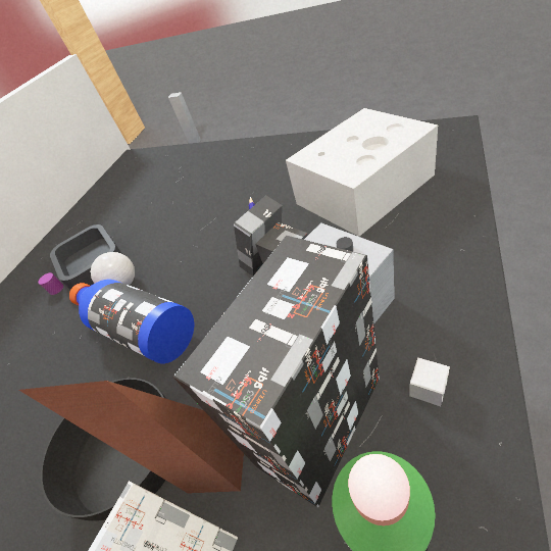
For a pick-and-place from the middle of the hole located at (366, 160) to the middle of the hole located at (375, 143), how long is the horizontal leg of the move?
4.2 cm
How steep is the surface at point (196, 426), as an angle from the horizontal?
90 deg
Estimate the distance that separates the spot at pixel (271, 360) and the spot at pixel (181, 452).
10.8 cm
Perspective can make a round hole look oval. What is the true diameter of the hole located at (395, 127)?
2.4 cm
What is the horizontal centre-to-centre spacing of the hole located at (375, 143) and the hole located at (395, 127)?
4.4 cm
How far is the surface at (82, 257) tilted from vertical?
90 deg
